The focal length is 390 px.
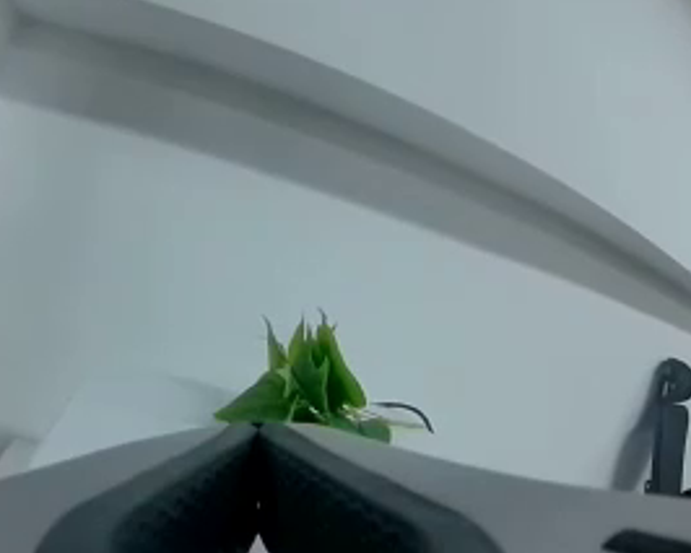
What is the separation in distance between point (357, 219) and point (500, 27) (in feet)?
1.55

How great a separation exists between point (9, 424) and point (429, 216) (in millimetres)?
887

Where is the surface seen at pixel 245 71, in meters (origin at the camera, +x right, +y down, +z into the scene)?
(-0.158, -0.345, 0.587)

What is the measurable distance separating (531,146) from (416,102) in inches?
10.84

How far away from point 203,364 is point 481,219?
66.6 cm

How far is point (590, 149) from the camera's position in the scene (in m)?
0.82

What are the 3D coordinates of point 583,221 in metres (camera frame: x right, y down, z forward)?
(0.619, -0.129, 0.977)

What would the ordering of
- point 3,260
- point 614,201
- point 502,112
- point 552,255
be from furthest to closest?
point 552,255 > point 614,201 > point 502,112 > point 3,260

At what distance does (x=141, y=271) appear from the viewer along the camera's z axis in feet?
1.90

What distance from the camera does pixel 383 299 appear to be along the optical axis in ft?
2.58

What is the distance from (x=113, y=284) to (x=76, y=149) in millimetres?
234

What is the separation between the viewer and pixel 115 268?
1.832 ft

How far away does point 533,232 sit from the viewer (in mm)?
973

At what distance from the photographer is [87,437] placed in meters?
0.24

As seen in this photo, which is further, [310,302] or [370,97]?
[310,302]

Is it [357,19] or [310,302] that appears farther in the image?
[310,302]

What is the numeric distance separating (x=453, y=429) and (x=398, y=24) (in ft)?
2.77

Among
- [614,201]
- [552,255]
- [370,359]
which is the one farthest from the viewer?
[552,255]

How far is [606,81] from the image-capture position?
85.5 centimetres

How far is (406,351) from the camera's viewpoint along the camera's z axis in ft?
2.70

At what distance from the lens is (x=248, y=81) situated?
2.046 ft

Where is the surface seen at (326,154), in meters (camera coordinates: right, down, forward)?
(-0.032, -0.226, 0.707)

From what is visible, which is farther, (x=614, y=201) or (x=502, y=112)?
(x=614, y=201)
